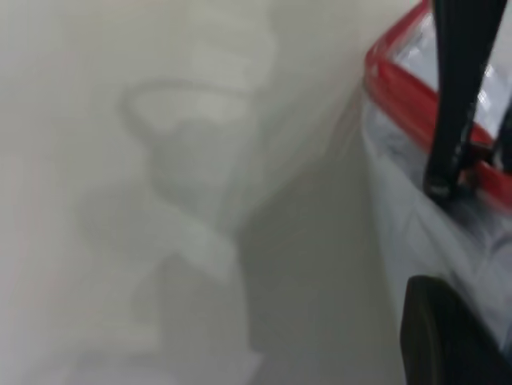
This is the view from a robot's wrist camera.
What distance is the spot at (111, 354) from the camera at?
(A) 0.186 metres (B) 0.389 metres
(A) 0.186 metres
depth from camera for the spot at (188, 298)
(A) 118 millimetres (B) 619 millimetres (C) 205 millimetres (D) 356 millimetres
(C) 205 millimetres
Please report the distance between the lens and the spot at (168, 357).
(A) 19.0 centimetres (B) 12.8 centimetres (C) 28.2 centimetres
(A) 19.0 centimetres
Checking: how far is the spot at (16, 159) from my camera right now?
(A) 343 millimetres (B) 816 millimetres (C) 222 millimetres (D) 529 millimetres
(C) 222 millimetres
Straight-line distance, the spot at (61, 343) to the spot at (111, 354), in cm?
1.9 centimetres
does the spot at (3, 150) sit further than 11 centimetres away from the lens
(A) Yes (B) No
(A) Yes
